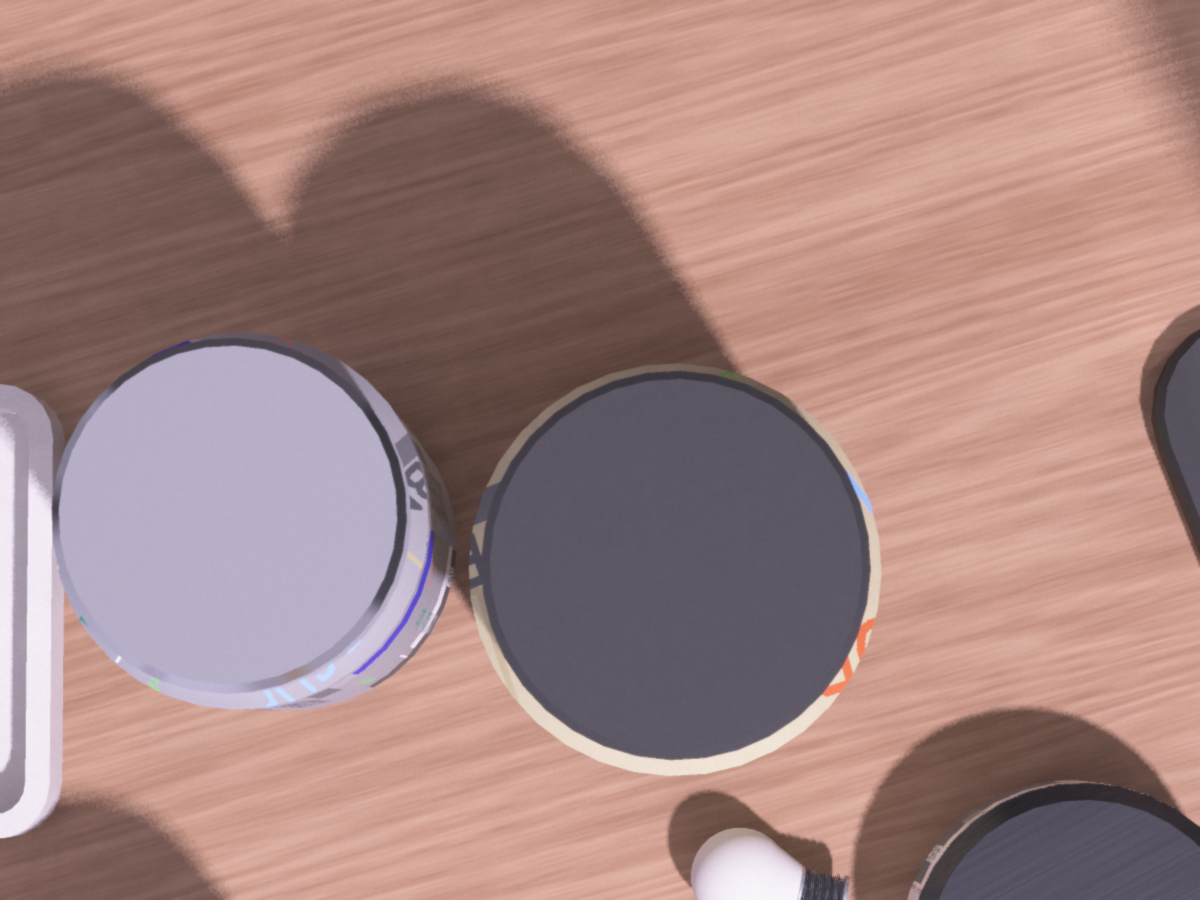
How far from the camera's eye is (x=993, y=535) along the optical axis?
785 mm

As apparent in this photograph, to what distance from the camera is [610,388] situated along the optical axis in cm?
65.4

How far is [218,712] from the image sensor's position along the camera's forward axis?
78.4cm

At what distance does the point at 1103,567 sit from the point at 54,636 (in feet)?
0.867

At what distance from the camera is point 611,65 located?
797 mm

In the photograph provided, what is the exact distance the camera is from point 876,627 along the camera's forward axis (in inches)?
30.85

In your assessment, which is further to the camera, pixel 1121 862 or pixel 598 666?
pixel 1121 862

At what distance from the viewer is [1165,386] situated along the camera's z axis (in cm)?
77.8

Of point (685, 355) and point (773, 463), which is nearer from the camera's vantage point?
point (773, 463)

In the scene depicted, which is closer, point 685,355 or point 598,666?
point 598,666

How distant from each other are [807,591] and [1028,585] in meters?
0.150

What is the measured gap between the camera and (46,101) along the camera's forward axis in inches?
31.41

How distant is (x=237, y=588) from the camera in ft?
2.153

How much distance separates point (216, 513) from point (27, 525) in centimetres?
14.3

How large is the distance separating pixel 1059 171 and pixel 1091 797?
0.162 metres

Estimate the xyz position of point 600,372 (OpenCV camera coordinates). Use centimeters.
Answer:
(0.0, -2.0, 79.0)

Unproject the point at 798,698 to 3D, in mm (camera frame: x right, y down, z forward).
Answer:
(41, 52, 647)

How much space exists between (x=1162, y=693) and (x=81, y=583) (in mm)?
283

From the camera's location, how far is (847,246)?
0.792m

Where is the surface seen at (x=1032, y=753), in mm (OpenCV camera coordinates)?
(109, 76, 780)

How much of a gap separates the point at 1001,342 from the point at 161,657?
0.247 meters
